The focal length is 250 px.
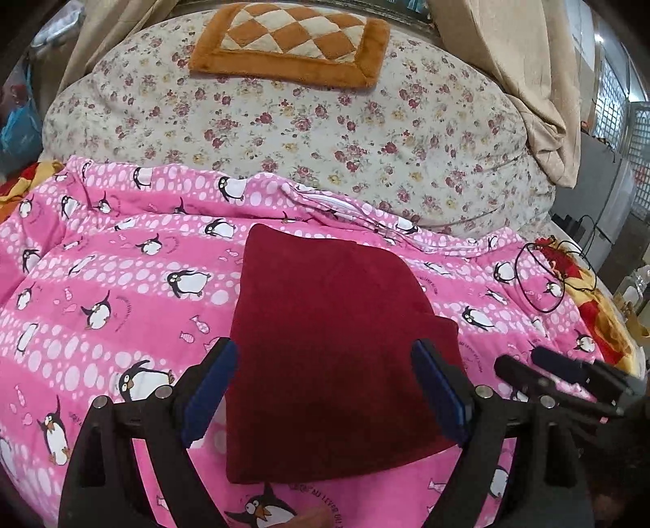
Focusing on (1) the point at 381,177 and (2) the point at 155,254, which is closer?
(2) the point at 155,254

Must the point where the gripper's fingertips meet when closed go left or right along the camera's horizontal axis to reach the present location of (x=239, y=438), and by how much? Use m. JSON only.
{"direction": "left", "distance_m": 0.045}

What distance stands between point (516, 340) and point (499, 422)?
30.6cm

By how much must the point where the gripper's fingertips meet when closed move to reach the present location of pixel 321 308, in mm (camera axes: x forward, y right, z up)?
(72, -3, 5)

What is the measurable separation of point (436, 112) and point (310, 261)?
0.465 m

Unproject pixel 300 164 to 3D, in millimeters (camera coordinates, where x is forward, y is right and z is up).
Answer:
(413, -43, 191)

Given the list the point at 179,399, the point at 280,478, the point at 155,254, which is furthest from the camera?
the point at 155,254

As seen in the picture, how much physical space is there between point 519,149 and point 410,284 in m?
0.636

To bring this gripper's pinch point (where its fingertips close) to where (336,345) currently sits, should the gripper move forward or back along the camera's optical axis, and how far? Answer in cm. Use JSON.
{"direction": "forward", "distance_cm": 4.2}

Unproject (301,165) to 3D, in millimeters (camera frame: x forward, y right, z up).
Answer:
(413, -42, 189)

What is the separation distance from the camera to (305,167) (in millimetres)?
415

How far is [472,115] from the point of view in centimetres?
43.9

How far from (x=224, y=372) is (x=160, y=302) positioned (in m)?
0.170

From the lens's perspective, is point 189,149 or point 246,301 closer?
point 246,301

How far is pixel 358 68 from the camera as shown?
1.220ft

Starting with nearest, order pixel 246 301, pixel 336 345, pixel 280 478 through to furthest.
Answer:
pixel 280 478
pixel 336 345
pixel 246 301

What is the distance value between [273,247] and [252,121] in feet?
0.974

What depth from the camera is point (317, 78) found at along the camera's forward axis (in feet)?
1.242

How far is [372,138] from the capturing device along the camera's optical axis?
0.447 meters

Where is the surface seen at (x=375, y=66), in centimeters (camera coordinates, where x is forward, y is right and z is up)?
(37.4, 10.2, 41.8)

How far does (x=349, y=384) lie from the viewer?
0.146 meters

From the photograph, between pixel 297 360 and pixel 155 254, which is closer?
pixel 297 360

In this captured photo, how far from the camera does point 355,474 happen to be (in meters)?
0.101

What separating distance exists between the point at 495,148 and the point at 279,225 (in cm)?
58.1

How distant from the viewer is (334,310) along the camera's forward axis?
20.3 cm

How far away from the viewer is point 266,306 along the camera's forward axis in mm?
194

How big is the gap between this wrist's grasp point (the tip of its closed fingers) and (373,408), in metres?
0.057
